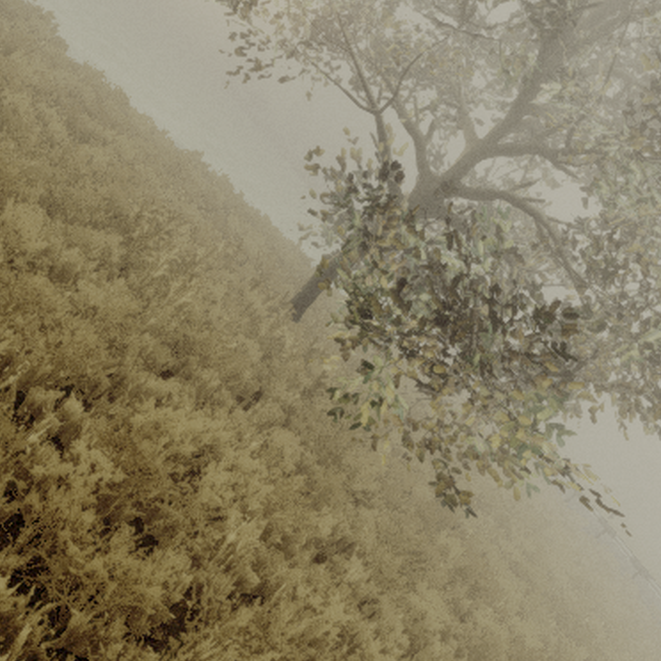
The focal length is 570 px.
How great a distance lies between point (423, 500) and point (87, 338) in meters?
5.96

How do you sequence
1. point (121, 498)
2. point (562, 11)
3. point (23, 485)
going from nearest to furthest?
point (23, 485) < point (121, 498) < point (562, 11)

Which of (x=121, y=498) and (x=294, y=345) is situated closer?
(x=121, y=498)

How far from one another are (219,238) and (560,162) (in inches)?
270

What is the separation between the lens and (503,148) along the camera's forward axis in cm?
1010

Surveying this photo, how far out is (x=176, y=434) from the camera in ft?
16.4

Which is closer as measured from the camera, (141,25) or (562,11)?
(562,11)

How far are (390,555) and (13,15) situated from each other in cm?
1316

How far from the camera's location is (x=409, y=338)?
22.7ft

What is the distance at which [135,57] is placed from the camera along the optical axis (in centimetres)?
3084

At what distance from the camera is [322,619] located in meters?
4.93

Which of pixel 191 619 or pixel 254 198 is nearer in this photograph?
pixel 191 619

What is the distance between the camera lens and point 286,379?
8.96 metres

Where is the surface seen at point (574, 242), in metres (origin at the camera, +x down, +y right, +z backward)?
(-1.44, 3.93, -8.96)

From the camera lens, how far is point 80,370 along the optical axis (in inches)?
197

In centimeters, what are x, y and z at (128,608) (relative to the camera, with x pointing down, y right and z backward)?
(188, -137, -405)

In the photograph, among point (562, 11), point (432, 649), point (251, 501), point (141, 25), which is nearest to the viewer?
point (251, 501)

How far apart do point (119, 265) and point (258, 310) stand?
8.60 feet

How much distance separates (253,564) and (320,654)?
94 cm
